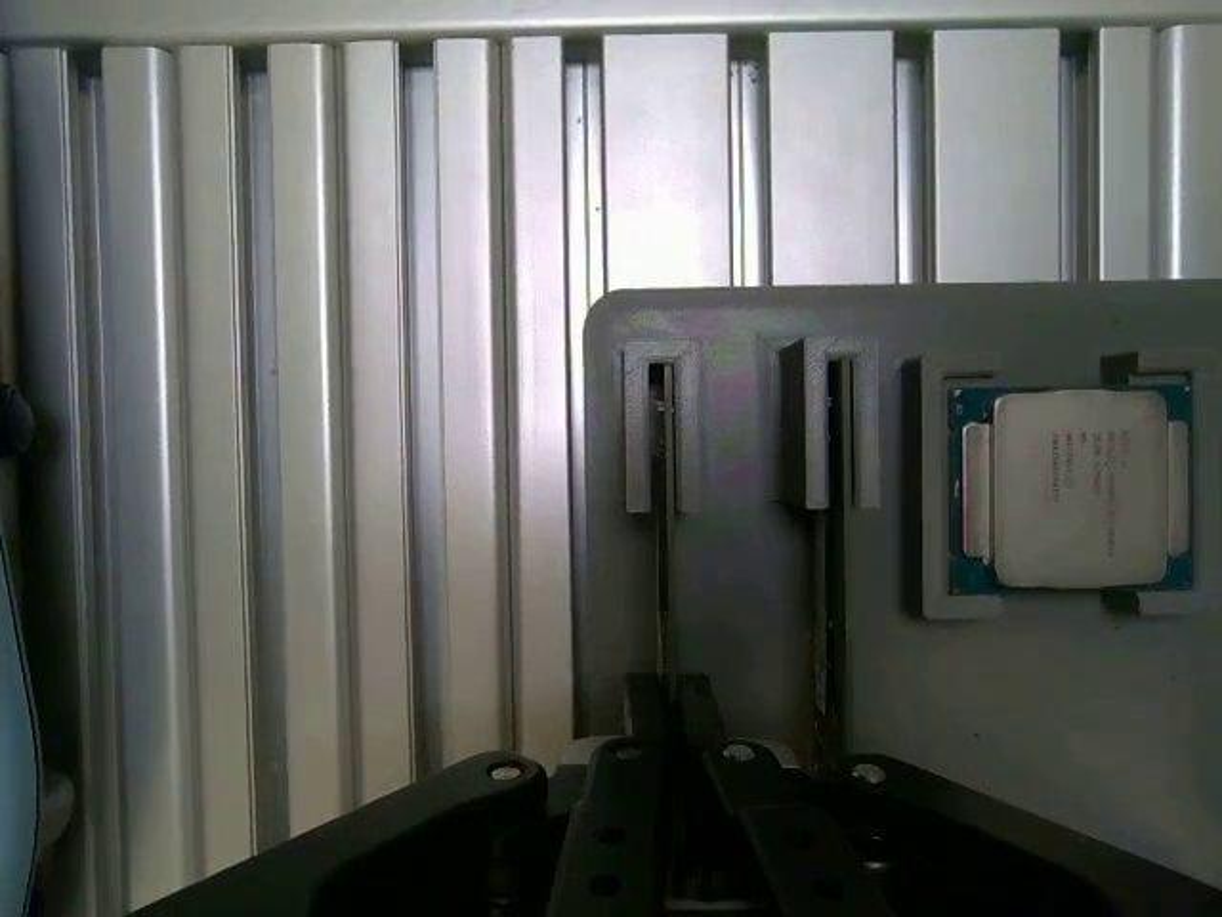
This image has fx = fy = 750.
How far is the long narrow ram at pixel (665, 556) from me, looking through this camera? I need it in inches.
6.7 inches.
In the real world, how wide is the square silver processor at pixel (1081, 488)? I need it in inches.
1.5 inches.
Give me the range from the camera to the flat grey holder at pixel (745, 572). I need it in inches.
6.9 inches.
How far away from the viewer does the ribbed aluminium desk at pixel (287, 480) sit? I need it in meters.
0.182 meters.
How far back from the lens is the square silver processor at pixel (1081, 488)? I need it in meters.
0.160 meters.
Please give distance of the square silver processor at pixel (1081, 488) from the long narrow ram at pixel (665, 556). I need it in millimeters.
91 millimeters.
